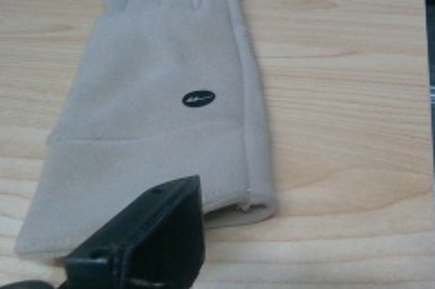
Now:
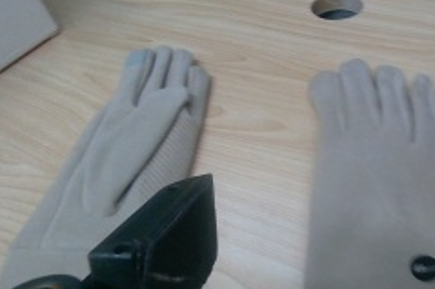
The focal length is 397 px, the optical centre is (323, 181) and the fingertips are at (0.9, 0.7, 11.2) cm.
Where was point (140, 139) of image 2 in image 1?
out of view
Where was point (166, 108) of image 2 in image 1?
out of view
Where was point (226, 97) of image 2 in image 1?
[6, 10]
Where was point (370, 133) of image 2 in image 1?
[153, 6]
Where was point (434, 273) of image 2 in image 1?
[206, 100]
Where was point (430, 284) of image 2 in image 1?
[202, 108]
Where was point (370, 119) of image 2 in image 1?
out of view
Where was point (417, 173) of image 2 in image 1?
[203, 34]
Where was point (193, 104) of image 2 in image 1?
out of view
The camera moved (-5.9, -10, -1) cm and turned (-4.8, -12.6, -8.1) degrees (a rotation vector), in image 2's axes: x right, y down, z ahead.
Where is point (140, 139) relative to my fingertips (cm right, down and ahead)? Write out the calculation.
Match in image 1: out of view, so can't triangulate
Depth ~ 27.3 cm
Right of the camera = (x - centre x) * depth / focal length = (140 - 323) * 27.3 / 397 = -12.6 cm
Down from the camera = (y - centre y) * depth / focal length = (139 - 181) * 27.3 / 397 = -2.9 cm
Offset = (right, down, depth) - fingertips = (-12.6, -2.9, 27.3) - (0.9, 0.7, 11.2) = (-13.5, -3.6, 16.1) cm
Would closing now pinch that exact spot? no
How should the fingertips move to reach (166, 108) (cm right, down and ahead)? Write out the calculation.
Match in image 1: out of view, so can't triangulate
Depth ~ 27.8 cm
Right of the camera = (x - centre x) * depth / focal length = (166 - 323) * 27.8 / 397 = -11.0 cm
Down from the camera = (y - centre y) * depth / focal length = (108 - 181) * 27.8 / 397 = -5.1 cm
Offset = (right, down, depth) - fingertips = (-11.0, -5.1, 27.8) - (0.9, 0.7, 11.2) = (-11.9, -5.8, 16.6) cm
Would closing now pinch that exact spot? no
